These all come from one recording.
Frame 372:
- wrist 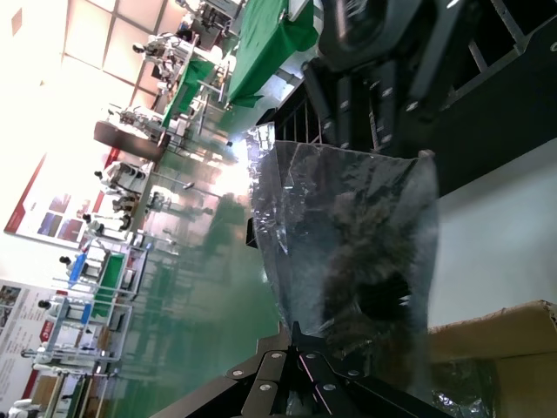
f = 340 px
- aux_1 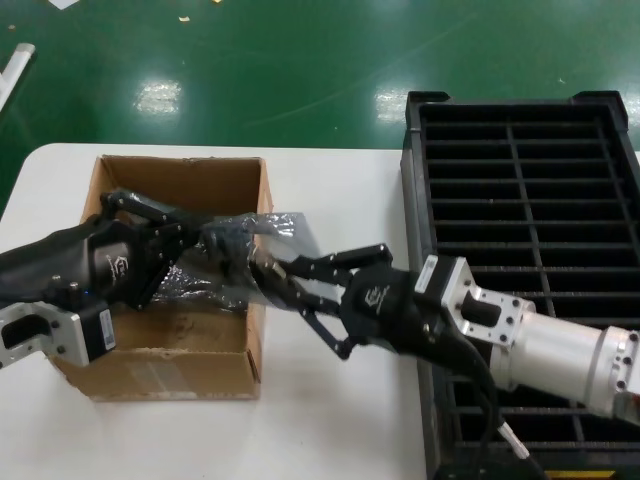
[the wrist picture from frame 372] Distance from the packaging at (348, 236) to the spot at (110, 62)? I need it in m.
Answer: 8.21 metres
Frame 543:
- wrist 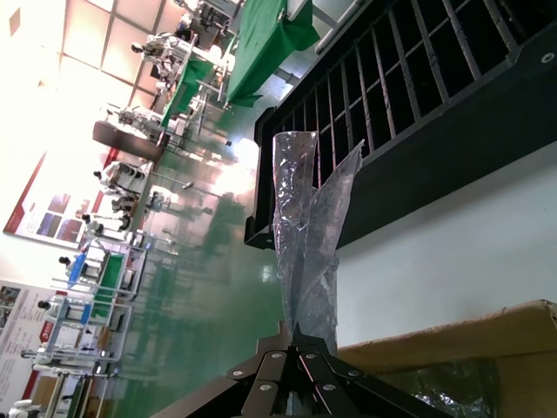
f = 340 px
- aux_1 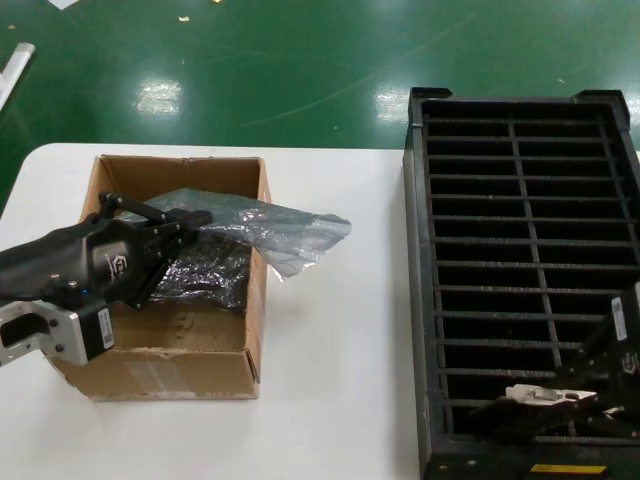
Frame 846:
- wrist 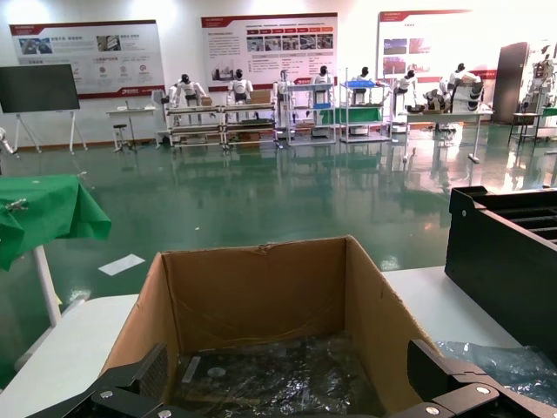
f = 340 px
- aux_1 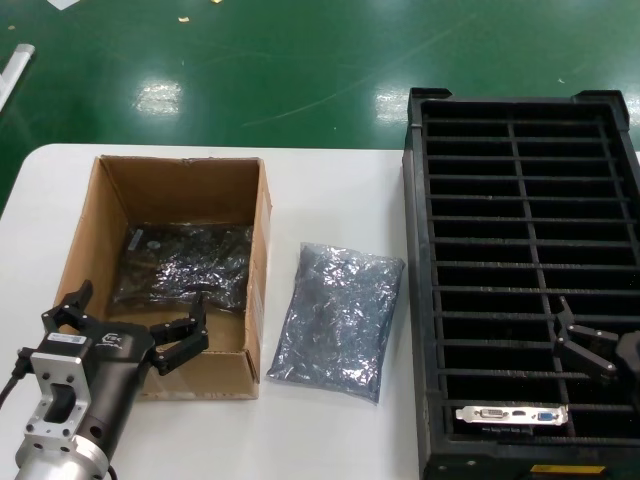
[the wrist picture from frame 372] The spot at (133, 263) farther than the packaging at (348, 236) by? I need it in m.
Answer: 6.13 metres
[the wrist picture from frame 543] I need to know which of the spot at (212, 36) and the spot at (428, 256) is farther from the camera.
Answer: the spot at (212, 36)
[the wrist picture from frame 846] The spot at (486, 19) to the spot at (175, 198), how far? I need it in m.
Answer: 6.55 metres
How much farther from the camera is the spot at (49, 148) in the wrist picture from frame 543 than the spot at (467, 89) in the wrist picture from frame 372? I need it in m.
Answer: 6.44 metres
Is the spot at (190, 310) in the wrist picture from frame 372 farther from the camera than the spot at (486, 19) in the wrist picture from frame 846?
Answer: no
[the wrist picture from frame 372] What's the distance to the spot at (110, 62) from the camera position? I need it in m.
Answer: 6.98 metres
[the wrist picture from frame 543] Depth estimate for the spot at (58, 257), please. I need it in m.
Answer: 6.37 metres
